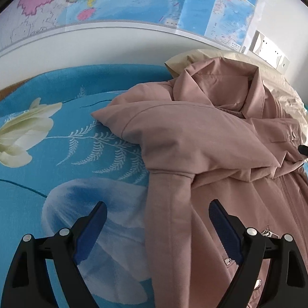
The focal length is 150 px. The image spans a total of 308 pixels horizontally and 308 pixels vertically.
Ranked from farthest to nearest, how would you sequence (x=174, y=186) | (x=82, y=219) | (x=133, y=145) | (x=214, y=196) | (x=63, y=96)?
(x=63, y=96) > (x=133, y=145) > (x=214, y=196) > (x=174, y=186) > (x=82, y=219)

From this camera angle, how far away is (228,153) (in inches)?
5.03

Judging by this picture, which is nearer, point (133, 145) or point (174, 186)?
point (174, 186)

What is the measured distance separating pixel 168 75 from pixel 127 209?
0.301 m

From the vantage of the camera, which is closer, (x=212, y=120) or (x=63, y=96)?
(x=212, y=120)

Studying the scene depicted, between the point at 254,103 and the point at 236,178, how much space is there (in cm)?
18.5

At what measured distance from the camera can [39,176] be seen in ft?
0.451

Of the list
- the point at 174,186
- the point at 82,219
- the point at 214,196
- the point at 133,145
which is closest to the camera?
the point at 82,219

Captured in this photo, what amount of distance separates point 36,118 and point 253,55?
23.16 inches

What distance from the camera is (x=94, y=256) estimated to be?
0.100 metres

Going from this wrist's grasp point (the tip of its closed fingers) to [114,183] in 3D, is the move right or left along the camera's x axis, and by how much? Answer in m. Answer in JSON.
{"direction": "left", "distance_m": 0.045}

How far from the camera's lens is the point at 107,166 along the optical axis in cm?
16.8

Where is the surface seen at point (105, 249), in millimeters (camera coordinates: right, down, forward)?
(-45, 87, 108)

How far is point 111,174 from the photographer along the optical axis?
0.163m

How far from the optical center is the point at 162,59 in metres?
0.300

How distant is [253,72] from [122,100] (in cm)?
27.0

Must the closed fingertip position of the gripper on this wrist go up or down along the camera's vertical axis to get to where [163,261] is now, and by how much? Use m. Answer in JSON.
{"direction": "down", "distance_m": 0.036}

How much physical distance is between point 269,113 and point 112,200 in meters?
0.363

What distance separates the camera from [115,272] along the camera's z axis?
0.310 ft

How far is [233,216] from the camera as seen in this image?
79 millimetres

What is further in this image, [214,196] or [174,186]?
[214,196]

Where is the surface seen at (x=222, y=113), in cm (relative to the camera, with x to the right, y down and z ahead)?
(8.1, -4.8, 15.4)

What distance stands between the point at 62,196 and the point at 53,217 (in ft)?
0.087

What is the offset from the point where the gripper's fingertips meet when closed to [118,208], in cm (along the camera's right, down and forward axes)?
(-3.9, 1.5, 0.8)

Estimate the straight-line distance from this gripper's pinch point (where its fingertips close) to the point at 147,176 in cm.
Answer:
4.3

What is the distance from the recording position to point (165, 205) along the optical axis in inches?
4.12

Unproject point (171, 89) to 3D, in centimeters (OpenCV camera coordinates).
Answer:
(3.0, -11.4, 23.7)
